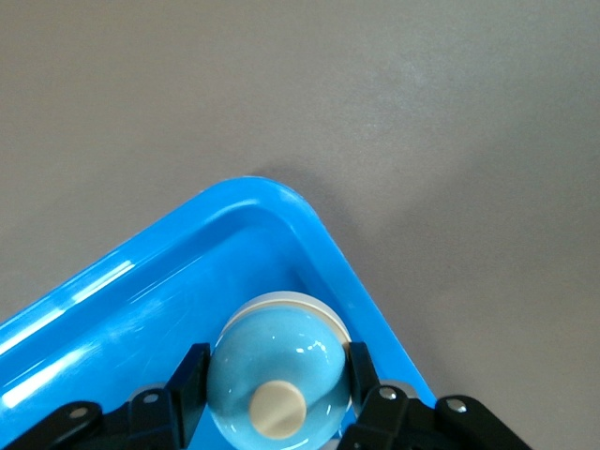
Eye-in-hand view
Q1. Is pixel (x=336, y=333) farther from the camera than pixel (x=515, y=410), or is it the other way around?
A1. Pixel (x=515, y=410)

Q2. Can you tell if pixel (x=326, y=314) is more than 9cm away from the camera?
A2. Yes

Q3. Which is farther away in this picture, pixel (x=315, y=318) or pixel (x=549, y=79)?
A3. Pixel (x=549, y=79)

